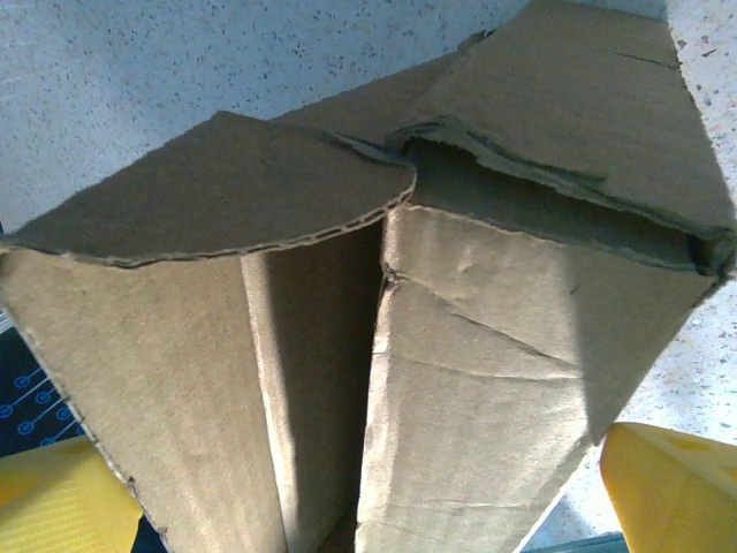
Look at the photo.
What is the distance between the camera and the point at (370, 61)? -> It's roughly 22.9 centimetres from the lens.
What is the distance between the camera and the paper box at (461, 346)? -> It's roughly 8.5 centimetres from the lens.
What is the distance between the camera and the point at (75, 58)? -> It's roughly 32.8 centimetres from the lens.
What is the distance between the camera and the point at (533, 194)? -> It's roughly 7.4 centimetres from the lens.
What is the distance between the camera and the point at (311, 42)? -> It's roughly 23.7 centimetres from the lens.
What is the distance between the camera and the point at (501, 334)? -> It's roughly 8.1 centimetres from the lens.
